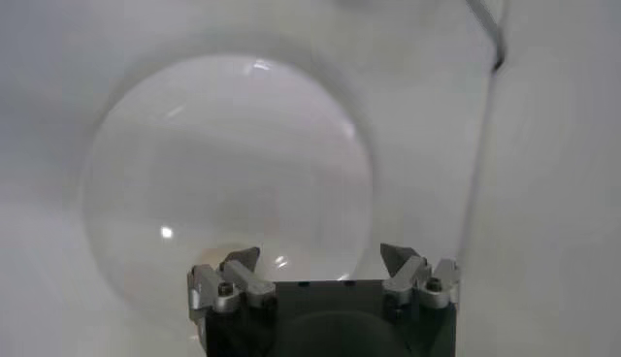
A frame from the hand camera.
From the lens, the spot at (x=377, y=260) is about 41 centimetres away.
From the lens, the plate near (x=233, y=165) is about 37 centimetres away.
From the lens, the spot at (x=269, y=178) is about 38 centimetres away.
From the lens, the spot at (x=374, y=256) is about 41 centimetres away.
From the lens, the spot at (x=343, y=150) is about 39 centimetres away.
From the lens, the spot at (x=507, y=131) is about 43 centimetres away.
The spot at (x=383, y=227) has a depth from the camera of 42 centimetres.
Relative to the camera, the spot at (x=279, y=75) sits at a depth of 37 centimetres.
